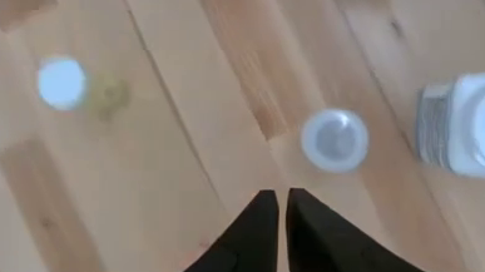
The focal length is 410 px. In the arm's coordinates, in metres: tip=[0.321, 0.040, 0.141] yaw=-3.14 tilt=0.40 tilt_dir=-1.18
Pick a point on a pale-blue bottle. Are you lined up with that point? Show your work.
Pale-blue bottle: pixel (335, 141)
Spot straight below the gripper: (300, 171)
Offset right in the image ≈ 0.021 m
Offset up in the image ≈ 0.019 m
Image right, in the arm's axes = (cos(yaw), sin(yaw)) = (cos(-3.14), sin(-3.14)) = (-1.000, -0.002)
Image up, in the arm's axes = (-sin(yaw), cos(yaw)) = (0.002, -1.000)
Move = offset right × image right + offset up × image up = 0.021 × (-1.000, -0.002) + 0.019 × (0.002, -1.000) = (-0.021, -0.019) m
Goal = tip + move = (0.321, 0.040) + (-0.021, -0.019) = (0.300, 0.021) m
Length of the move = √((-0.021)² + (-0.019)²) = 0.028 m
Lined up (within 0.02 m)? 0.028 ≥ 0.02, so no
